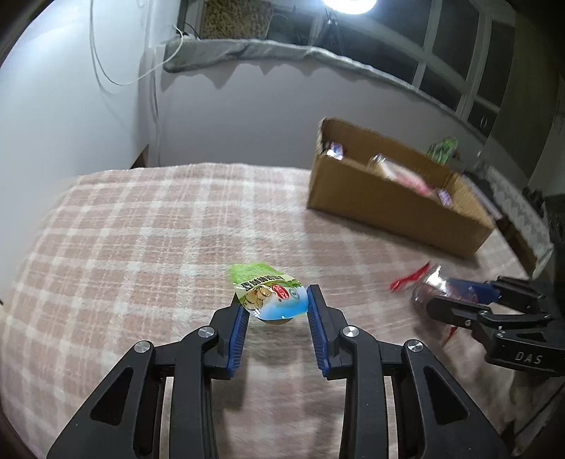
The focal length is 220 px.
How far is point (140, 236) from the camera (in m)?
0.167
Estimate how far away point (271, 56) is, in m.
0.451
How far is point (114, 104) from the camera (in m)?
0.309
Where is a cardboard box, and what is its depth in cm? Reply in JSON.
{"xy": [344, 188], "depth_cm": 20.0}
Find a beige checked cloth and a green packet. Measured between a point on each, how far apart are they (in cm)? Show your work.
Beige checked cloth: at (134, 252), depth ≈ 15.5 cm
Green packet: at (267, 292), depth ≈ 10.4 cm
Difference in the image plane ≈ 11.8 cm
Depth difference = 15.5 − 10.4 = 5.1 cm
Total distance = √(difference in the image plane² + depth difference²) = √(11.8² + 5.1²) = 12.9 cm
